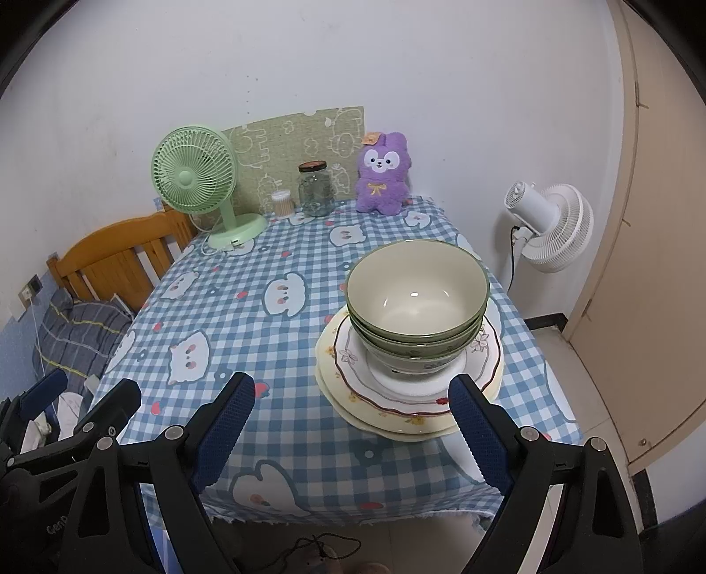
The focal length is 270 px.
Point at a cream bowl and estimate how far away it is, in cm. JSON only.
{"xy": [410, 289], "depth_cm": 26.5}
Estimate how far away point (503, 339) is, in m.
0.33
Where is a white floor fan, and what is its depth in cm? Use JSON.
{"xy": [555, 218], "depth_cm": 57.7}
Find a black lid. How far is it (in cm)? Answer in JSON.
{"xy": [312, 166], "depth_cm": 59.8}
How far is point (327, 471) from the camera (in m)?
0.23
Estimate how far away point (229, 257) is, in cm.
57.2
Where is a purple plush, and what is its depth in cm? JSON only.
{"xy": [383, 164], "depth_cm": 59.9}
